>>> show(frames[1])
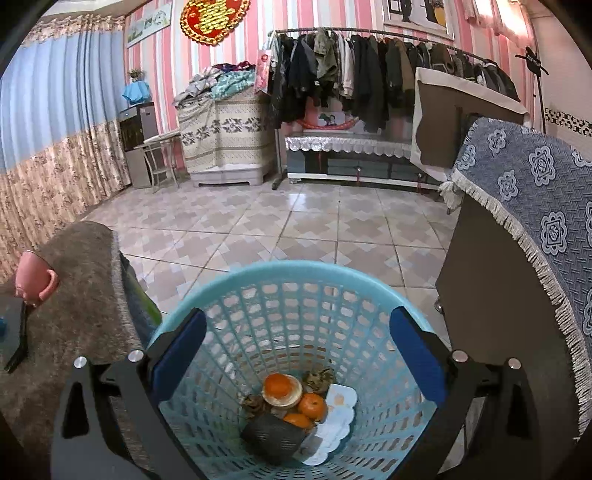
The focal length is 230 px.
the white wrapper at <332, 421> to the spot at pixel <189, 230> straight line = 134.5 cm
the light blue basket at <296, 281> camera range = 25.6 cm
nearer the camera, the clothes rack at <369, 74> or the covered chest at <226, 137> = The clothes rack
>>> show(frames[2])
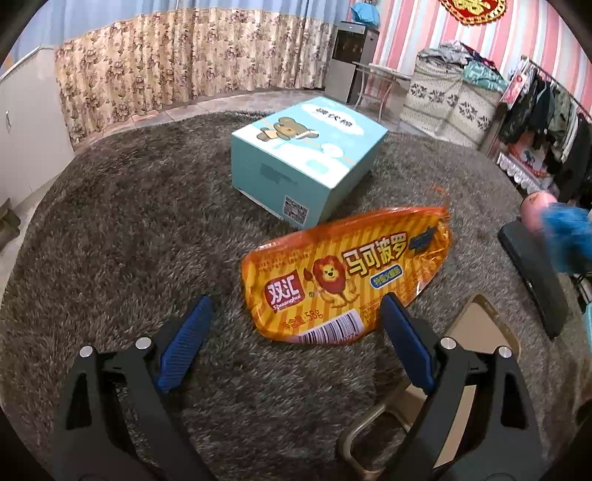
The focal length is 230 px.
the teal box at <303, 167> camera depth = 11.5 cm
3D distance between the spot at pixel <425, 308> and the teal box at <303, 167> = 11.2 cm
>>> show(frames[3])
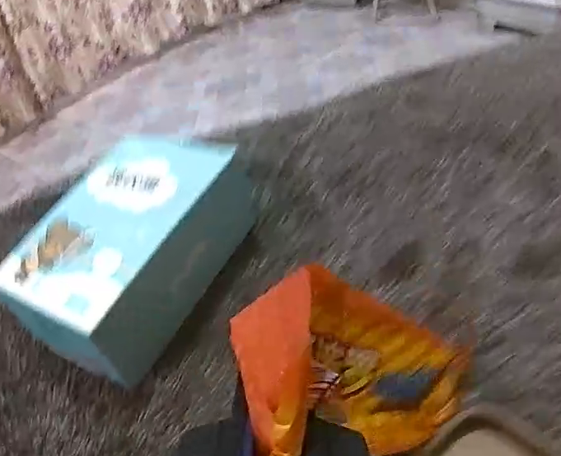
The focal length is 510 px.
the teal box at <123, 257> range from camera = 20.0 cm
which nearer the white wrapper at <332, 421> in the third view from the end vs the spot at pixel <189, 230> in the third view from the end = The white wrapper at <332, 421> in the third view from the end
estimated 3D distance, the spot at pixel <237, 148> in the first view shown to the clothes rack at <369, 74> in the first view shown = 117.8 cm
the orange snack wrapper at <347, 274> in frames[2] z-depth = 11.6 cm
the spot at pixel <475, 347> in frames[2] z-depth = 10.3 cm
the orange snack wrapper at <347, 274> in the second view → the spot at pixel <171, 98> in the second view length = 218.3 cm
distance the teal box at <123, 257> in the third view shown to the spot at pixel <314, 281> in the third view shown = 12.3 cm
